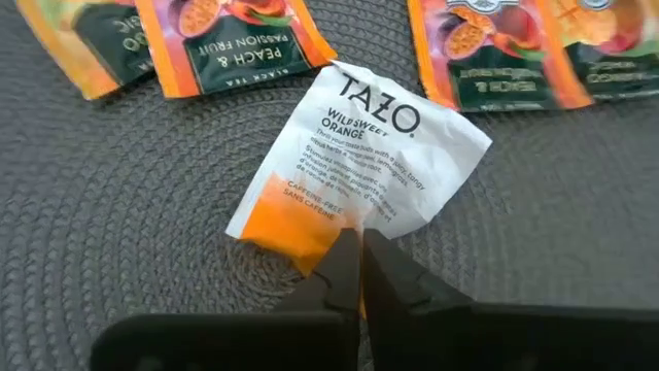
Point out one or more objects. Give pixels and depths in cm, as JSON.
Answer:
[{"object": "white-and-orange tea sachet", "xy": [355, 155], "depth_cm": 11.1}]

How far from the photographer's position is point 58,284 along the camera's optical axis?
99mm

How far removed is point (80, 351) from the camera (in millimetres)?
94

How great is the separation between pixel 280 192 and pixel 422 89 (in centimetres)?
6.7

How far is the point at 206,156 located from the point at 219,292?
0.045m

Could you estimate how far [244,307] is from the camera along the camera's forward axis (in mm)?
101

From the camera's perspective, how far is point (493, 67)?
0.420ft

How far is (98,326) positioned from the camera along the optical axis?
3.79 inches

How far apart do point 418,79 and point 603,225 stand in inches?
3.30

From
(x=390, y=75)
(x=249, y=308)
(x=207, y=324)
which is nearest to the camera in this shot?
(x=207, y=324)

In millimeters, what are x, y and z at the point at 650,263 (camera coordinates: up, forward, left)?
(-26, 114, -111)

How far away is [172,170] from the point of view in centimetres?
11.1

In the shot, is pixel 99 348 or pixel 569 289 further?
pixel 569 289

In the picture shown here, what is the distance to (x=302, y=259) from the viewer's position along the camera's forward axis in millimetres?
105

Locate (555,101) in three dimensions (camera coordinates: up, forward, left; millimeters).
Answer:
(33, 126, -87)

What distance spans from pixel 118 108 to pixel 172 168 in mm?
30

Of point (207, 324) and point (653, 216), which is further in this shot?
point (653, 216)

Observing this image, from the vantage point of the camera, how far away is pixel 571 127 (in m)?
0.127
